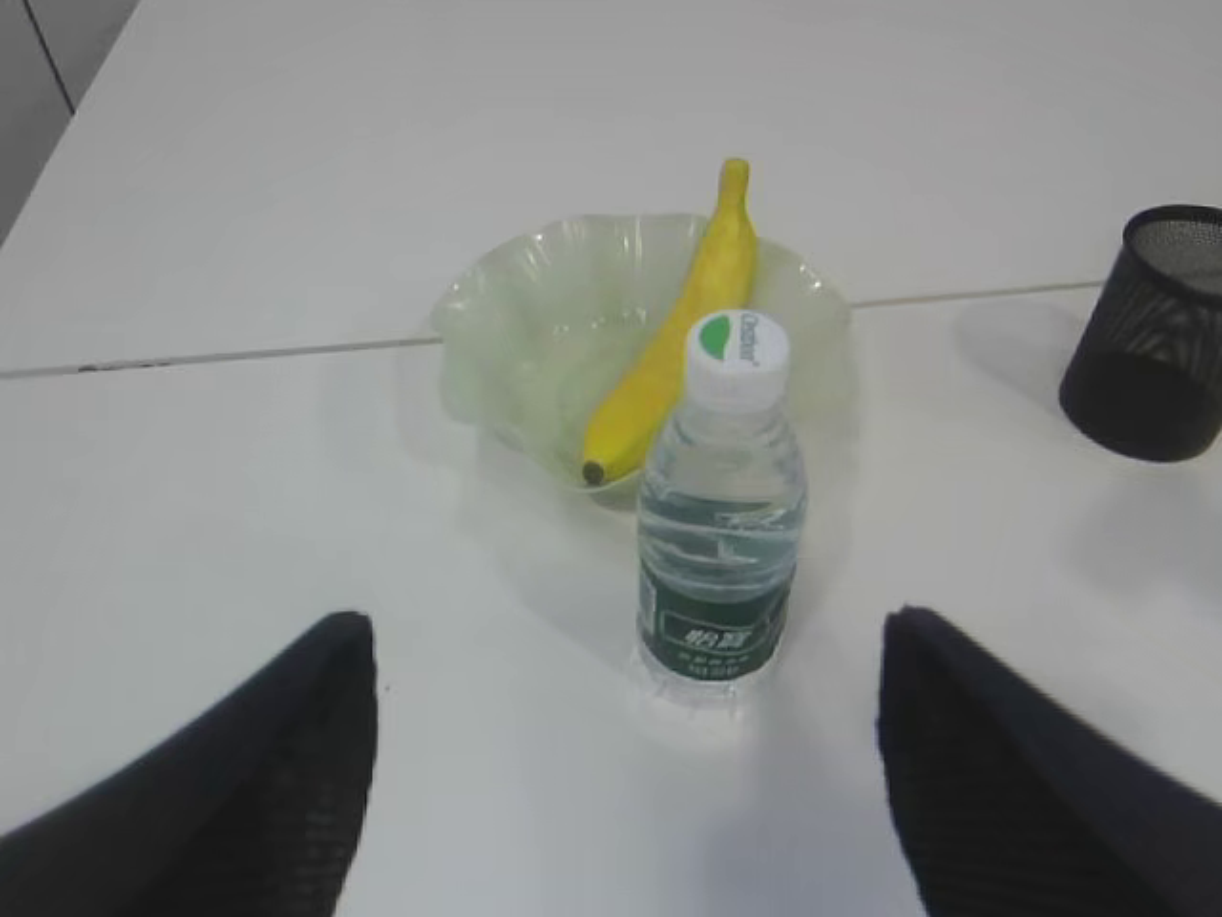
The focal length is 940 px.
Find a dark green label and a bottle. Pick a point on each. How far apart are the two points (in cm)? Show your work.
Dark green label: at (711, 640), depth ~ 34.7 cm
Bottle: at (722, 488), depth ~ 30.3 cm
Difference in the image plane ~ 5.9 cm
Depth difference = 34.7 - 30.3 = 4.4 cm
Distance = sqrt(difference in the image plane**2 + depth difference**2) = sqrt(5.9**2 + 4.4**2) = 7.4 cm
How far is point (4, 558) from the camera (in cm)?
44.6
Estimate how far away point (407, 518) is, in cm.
46.2
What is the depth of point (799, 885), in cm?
33.9
